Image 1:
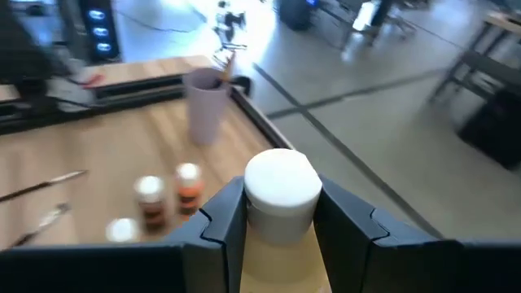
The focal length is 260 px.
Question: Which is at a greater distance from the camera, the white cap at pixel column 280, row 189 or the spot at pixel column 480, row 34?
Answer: the spot at pixel column 480, row 34

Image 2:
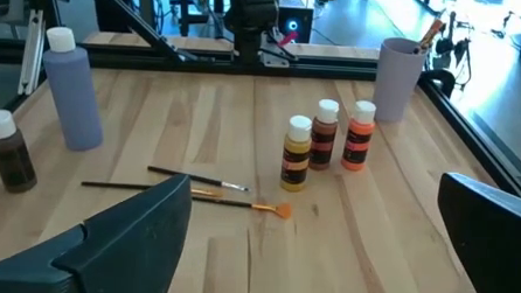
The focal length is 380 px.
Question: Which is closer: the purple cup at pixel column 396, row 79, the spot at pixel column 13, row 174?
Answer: the spot at pixel column 13, row 174

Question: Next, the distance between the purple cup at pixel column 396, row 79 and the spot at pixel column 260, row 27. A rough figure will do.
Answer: 27 centimeters

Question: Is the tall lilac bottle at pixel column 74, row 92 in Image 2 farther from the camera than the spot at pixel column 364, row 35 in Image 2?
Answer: no

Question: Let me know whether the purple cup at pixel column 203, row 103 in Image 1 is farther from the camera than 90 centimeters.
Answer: no

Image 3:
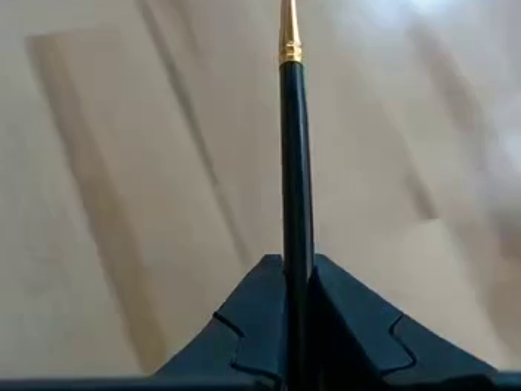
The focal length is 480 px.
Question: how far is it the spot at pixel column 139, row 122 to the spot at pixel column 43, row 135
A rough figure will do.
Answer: 3 centimeters

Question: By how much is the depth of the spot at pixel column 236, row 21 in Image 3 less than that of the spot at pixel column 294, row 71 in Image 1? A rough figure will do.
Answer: 236 centimeters

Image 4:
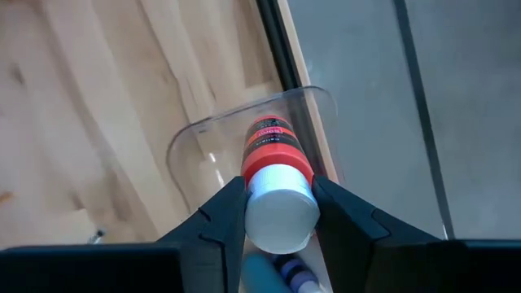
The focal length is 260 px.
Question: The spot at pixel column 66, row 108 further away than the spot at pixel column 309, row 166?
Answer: yes

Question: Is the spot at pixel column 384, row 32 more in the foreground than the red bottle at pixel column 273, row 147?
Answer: no

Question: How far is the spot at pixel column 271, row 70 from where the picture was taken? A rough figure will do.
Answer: 35 centimeters

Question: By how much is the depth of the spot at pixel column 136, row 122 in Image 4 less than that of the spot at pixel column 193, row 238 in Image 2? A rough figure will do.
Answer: 12 centimeters

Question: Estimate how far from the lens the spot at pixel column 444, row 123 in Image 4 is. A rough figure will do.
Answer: 155 centimeters

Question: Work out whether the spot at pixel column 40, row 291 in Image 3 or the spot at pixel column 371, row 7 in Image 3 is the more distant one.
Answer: the spot at pixel column 371, row 7 in Image 3

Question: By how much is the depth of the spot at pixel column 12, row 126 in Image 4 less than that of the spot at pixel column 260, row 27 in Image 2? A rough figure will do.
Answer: 44 centimeters

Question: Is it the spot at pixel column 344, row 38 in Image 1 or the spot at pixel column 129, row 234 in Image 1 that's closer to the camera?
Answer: the spot at pixel column 129, row 234 in Image 1

